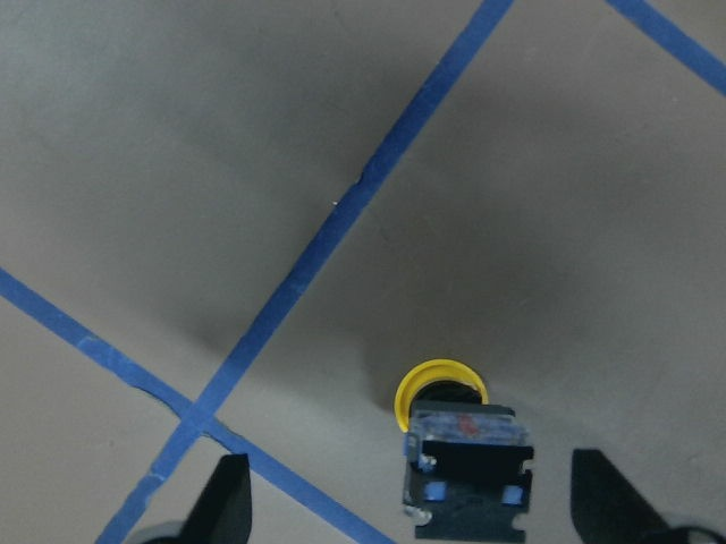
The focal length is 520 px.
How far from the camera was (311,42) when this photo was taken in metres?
0.204

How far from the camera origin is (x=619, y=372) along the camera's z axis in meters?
0.217

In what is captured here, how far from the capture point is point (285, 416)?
21.8 cm

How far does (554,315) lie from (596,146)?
0.228 ft

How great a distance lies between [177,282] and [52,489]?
104 mm

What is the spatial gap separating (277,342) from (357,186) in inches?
2.82

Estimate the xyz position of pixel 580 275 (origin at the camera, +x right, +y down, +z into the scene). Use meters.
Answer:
(0.086, 0.002, 0.213)

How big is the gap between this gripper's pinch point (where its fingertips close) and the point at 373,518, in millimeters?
78

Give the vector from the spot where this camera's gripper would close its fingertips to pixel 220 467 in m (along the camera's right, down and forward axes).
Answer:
(-0.050, -0.008, -0.025)

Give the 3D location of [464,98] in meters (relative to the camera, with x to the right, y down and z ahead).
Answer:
(0.038, -0.068, 0.206)

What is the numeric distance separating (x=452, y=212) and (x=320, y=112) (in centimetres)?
6.5

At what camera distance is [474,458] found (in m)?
0.156

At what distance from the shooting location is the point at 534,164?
20.8 cm

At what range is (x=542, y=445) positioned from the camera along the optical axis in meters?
0.220

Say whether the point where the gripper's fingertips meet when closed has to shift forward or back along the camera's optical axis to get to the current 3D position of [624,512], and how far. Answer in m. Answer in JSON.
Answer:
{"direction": "back", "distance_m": 0.046}

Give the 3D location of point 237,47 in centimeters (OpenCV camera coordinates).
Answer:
(-5.1, -8.7, 20.4)

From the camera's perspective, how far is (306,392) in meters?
0.217

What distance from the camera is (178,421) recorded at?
218 millimetres

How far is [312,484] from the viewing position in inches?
8.71

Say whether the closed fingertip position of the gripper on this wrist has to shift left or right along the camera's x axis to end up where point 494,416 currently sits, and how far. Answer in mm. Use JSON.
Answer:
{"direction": "right", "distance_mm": 30}

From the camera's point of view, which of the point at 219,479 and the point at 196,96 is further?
the point at 196,96

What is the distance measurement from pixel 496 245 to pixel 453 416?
0.073 meters

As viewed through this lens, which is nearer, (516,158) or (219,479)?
(219,479)

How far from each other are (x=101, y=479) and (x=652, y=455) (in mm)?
232
